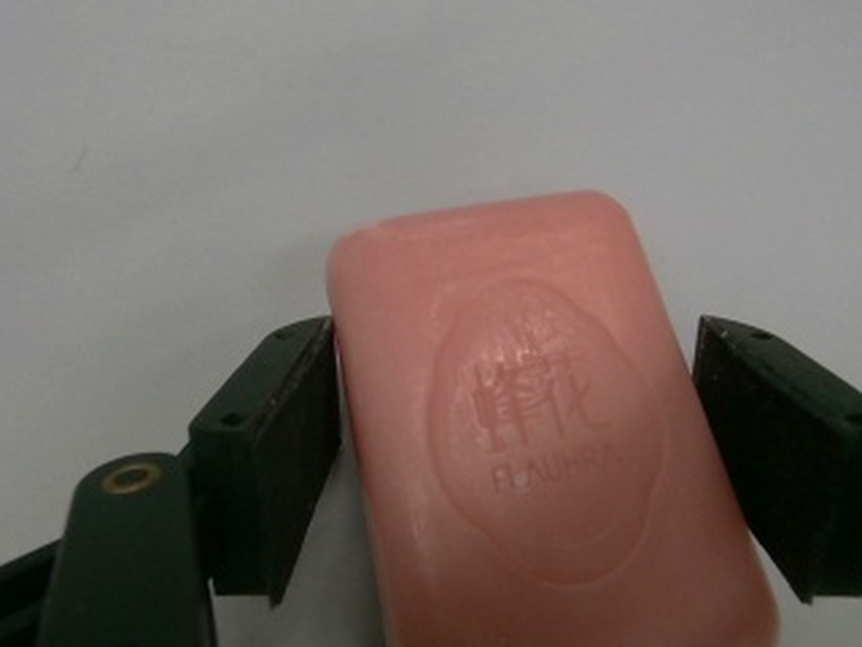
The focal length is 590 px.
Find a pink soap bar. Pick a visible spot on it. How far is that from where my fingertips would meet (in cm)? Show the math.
Where the fingertips would meet: at (502, 362), depth: about 11.4 cm
Pink soap bar: at (558, 529), depth: about 7.8 cm
Forward = object depth - fingertip depth = 7.8 - 11.4 = -3.6 cm
Right of the fingertips: about 0.5 cm
Down from the fingertips: about 2.0 cm
Total distance = sqrt(forward^2 + right^2 + down^2) = sqrt((-3.6)^2 + 0.5^2 + 2.0^2) = 4.1 cm
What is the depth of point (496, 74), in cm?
14.3
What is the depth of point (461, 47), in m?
0.15
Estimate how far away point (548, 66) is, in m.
0.14
